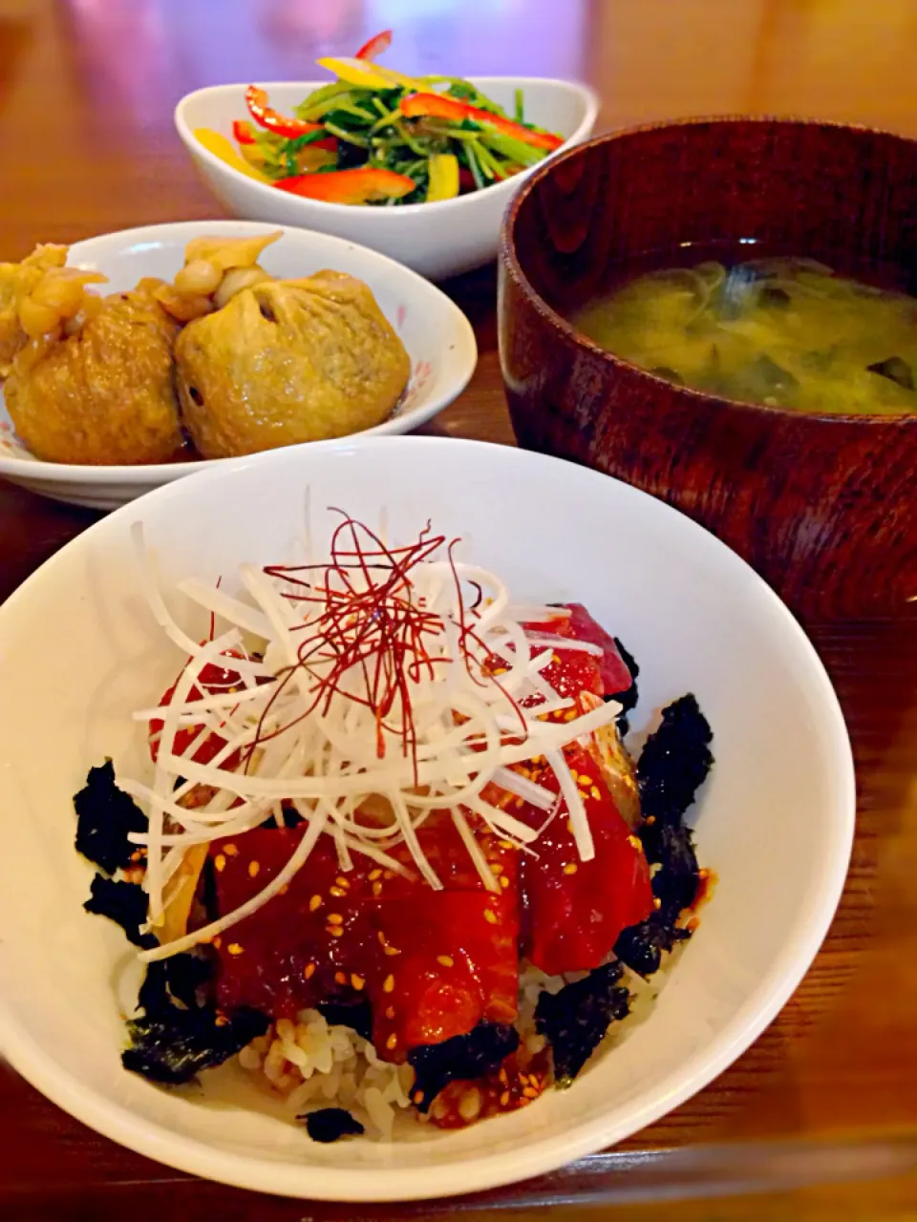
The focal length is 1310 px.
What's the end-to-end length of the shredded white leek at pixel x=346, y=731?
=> 8.9 centimetres or so.
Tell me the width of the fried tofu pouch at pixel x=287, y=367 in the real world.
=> Approximately 5.2 centimetres.
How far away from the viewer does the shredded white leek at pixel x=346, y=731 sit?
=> Around 23.2 centimetres.
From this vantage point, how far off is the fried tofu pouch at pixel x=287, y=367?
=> Its depth is about 30.1 centimetres.
